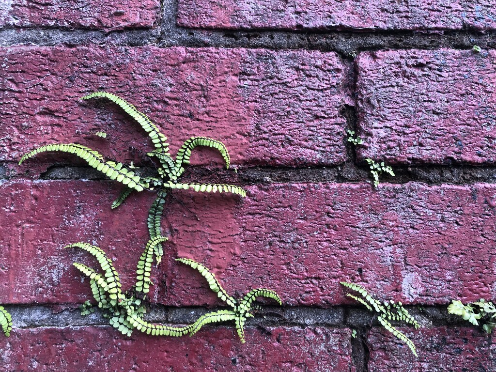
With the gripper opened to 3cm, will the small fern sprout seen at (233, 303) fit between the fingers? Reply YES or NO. NO.
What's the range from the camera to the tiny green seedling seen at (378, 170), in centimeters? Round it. From where the picture was taken, the tiny green seedling seen at (378, 170) is about 22cm away.
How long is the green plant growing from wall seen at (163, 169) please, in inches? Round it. From one end to the other, the green plant growing from wall seen at (163, 169) is roughly 5in.
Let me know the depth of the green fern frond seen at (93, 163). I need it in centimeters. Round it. From the lens, the green fern frond seen at (93, 163) is about 21cm away.
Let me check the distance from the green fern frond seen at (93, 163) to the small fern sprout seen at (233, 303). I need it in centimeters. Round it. The Euclidean distance from the green fern frond seen at (93, 163) to the small fern sprout seen at (233, 303) measures 11cm.
